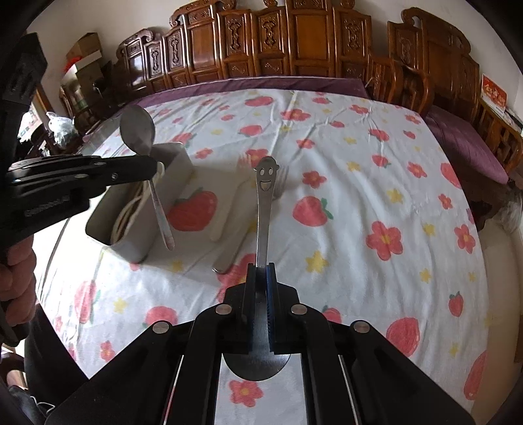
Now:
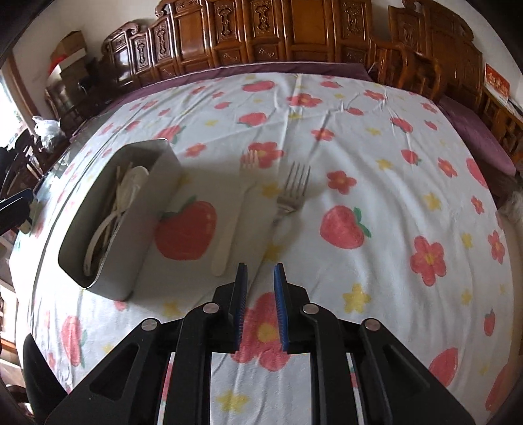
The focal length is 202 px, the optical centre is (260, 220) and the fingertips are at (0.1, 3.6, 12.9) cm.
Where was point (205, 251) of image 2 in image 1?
[207, 225]
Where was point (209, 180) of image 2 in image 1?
[213, 176]
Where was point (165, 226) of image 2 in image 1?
[177, 208]
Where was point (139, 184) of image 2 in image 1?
[158, 176]
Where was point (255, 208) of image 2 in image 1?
[245, 196]
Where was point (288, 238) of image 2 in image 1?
[267, 218]
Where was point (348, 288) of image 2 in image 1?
[310, 254]
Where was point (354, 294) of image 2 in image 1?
[315, 258]
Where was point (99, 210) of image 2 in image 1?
[125, 195]
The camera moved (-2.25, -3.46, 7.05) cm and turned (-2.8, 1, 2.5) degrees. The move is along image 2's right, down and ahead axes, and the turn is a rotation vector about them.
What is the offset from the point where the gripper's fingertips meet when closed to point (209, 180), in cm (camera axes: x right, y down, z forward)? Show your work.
Same point in image 1: (213, 176)
Lens distortion: too large to triangulate
Depth ~ 24.9 cm
Right of the camera ~ -6.5 cm
Down from the camera ~ -5.2 cm
Offset = (right, down, depth) - fingertips = (-6.5, -5.2, 24.9) - (0.1, 3.6, 12.9) = (-6.6, -8.8, 12.0) cm
Would closing now pinch that exact spot? no
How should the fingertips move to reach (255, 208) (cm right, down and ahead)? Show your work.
Same point in image 1: (245, 196)
Lens distortion: small
Corrected for the turn = (245, 196) rotated by (2.8, -1, -2.5) degrees = (240, 187)
Parallax in y = 187 - 208 = -21 px
Pixels from centre = 187 - 220 = -33 px
Depth = (focal length * move down - pixels from centre * move ahead) / parallax = (202 * (-3.46) - (-33) * 7.05) / (-21) = (-698.92 - (-232.65)) / (-21) = -466.27 / (-21) = 22.2 cm
Right of the camera = (x - centre x) * depth / focal length = (255 - 260) * 22.2 / 202 = -0.5 cm
Down from the camera = (y - centre y) * depth / focal length = (208 - 220) * 22.2 / 202 = -1.3 cm
Offset = (right, down, depth) - fingertips = (-0.5, -1.3, 22.2) - (0.1, 3.6, 12.9) = (-0.6, -4.9, 9.3) cm
Would closing now pinch that exact spot? no
